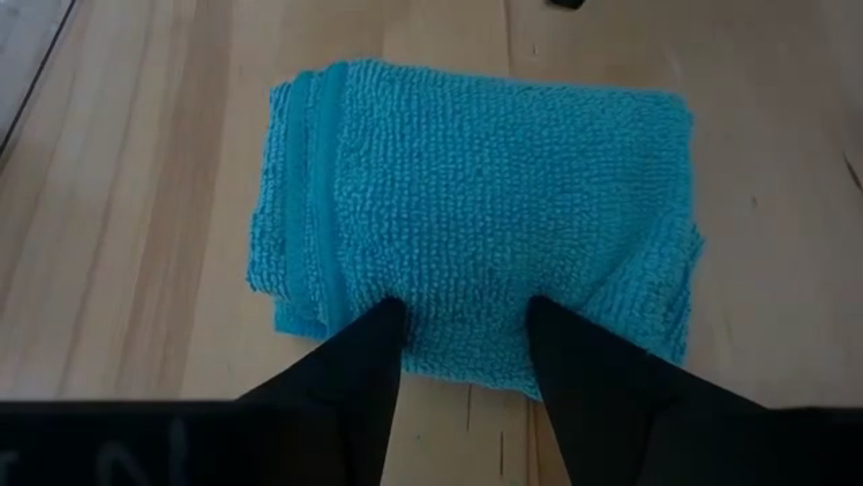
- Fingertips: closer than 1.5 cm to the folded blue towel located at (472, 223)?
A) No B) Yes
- A
